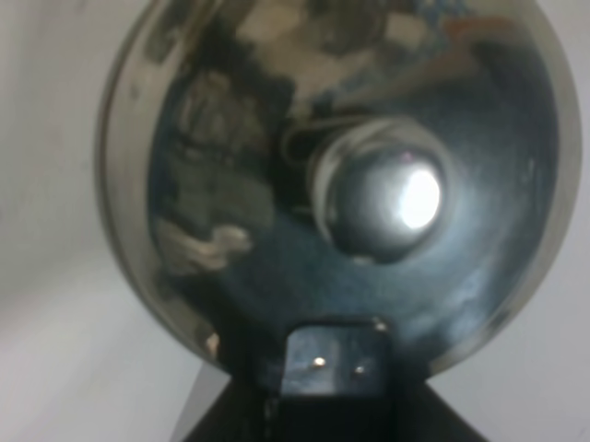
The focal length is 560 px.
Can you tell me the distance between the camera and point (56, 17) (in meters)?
0.15

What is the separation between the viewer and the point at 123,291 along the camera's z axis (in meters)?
0.25

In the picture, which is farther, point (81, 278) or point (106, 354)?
point (106, 354)

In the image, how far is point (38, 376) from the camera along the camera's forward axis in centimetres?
21.9

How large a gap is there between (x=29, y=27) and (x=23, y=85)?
1.5 centimetres

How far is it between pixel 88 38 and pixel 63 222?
62mm

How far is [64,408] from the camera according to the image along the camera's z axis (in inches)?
9.86

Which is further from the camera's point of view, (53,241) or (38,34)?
(53,241)

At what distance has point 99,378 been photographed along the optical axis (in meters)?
0.27

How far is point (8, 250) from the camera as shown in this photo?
173 millimetres

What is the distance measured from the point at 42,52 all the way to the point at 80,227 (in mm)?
69

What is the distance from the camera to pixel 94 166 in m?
0.19

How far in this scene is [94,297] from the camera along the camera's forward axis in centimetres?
22.9

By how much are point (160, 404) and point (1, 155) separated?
244 millimetres

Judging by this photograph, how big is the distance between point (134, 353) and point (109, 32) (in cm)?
17.4

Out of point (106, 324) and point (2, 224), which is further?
point (106, 324)

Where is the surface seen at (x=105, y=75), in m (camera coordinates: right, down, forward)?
(-0.059, -0.045, 0.175)

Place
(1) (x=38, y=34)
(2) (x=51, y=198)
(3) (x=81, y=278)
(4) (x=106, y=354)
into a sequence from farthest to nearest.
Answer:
(4) (x=106, y=354) → (3) (x=81, y=278) → (2) (x=51, y=198) → (1) (x=38, y=34)

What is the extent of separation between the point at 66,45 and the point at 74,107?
20 mm

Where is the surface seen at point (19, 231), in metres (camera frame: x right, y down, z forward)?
(-0.085, 0.003, 0.174)

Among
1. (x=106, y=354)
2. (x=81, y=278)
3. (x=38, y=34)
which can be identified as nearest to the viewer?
(x=38, y=34)

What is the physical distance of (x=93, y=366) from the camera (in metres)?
0.26

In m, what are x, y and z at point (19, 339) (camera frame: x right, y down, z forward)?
(-0.097, 0.041, 0.198)
